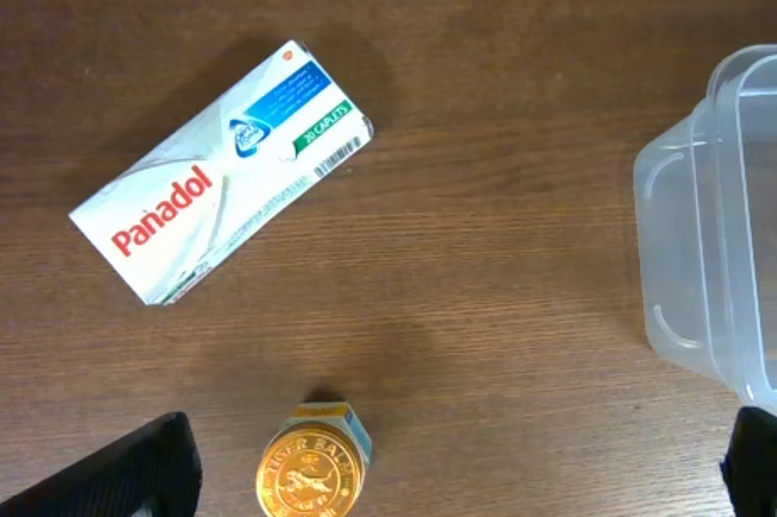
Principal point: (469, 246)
Tell me the x, y and z of the small gold-lidded jar as seen from the camera, in centimeters, with x right, y down, z forward.
Answer:
[-5.6, 7.8, 20.4]
